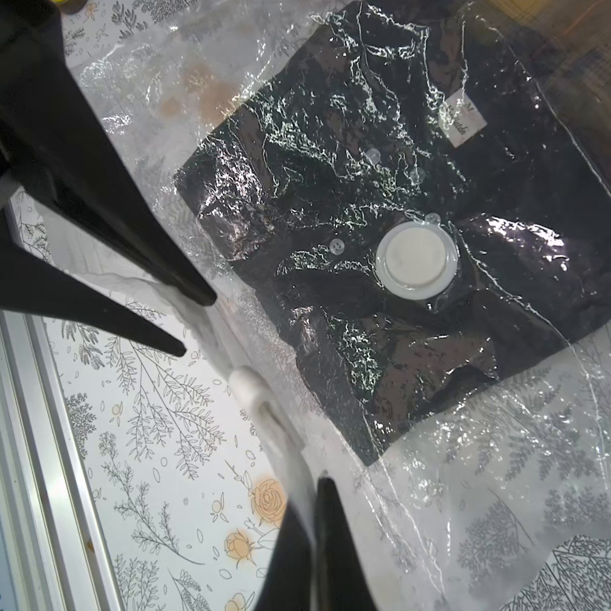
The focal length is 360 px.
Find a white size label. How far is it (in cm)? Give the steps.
Pixel: (463, 122)
Edges: (445, 100), (472, 136)
Size in pixels = sqrt((472 - 445)^2 + (136 - 100)^2) = 45 px
Real size: about 3.1 cm
Distance = focal length * real size / size in pixels = 360 * 3.1 / 45 = 24.8 cm
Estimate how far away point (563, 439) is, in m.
0.228
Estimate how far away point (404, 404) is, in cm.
23.5
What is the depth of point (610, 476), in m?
0.219
